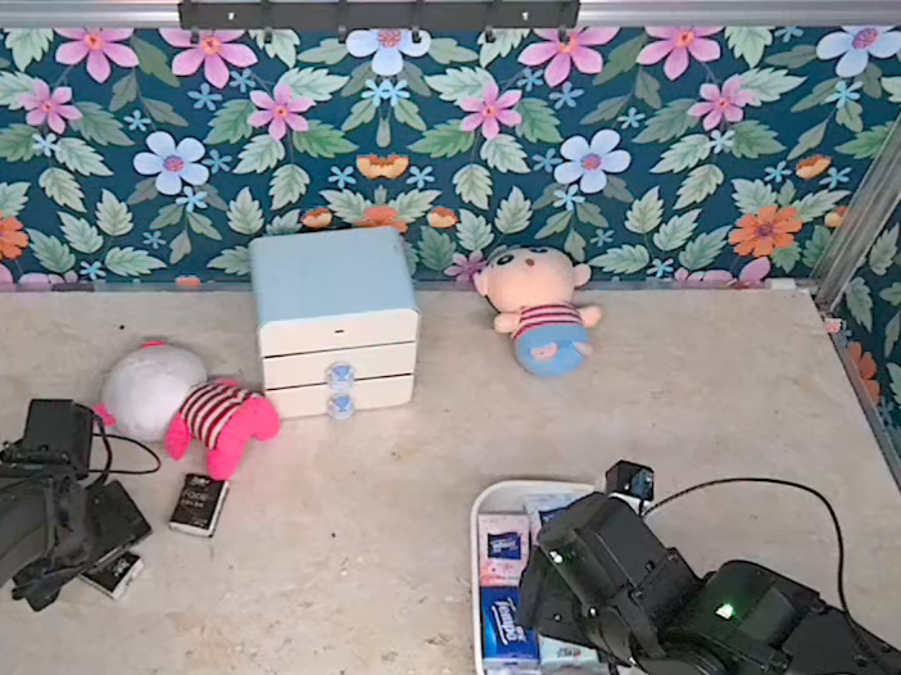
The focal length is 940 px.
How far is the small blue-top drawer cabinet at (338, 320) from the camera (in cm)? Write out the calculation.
Endpoints: (328, 228), (347, 413)
True span ~ 21.1 cm
Apparent span = sqrt((347 - 328)**2 + (413 - 228)**2) = 186 px
Distance = focal length * true span / apparent span = 940 * 21.1 / 186 = 106.6 cm
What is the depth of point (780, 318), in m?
1.20
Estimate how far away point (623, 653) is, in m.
0.64
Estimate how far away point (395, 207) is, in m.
1.17
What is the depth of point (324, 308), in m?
0.99
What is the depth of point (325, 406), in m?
1.07
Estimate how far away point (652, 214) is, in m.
1.18
